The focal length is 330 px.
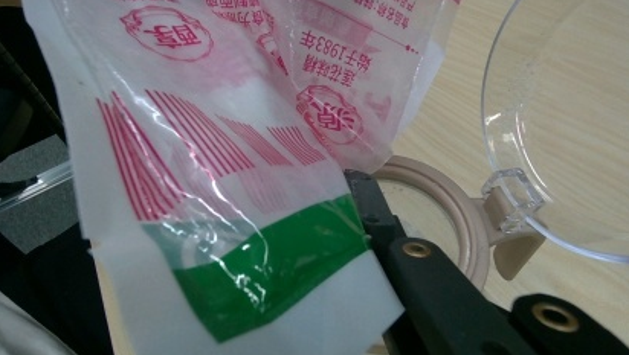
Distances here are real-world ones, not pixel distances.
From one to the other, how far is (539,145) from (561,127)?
0.028m

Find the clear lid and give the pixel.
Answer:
(570,131)

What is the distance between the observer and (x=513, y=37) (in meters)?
0.108

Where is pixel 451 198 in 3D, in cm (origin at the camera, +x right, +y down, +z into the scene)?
(5.5, 0.9, 13.5)

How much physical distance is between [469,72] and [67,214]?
54.52 inches

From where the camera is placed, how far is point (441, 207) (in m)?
0.139

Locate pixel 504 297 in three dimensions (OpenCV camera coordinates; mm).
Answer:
(111, 71, 193)

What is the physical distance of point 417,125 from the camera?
11.00 inches

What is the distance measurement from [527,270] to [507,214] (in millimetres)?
109

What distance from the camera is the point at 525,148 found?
0.251 meters

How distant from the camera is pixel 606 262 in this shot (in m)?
0.196

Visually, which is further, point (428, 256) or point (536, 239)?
point (536, 239)

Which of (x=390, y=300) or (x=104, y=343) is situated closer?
(x=390, y=300)

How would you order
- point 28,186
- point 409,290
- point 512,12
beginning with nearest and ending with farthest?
point 409,290 < point 512,12 < point 28,186

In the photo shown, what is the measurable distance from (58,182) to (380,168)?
1.551 metres

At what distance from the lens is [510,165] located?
0.120 metres

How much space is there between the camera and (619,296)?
18.5cm

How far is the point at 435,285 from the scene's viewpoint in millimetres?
63
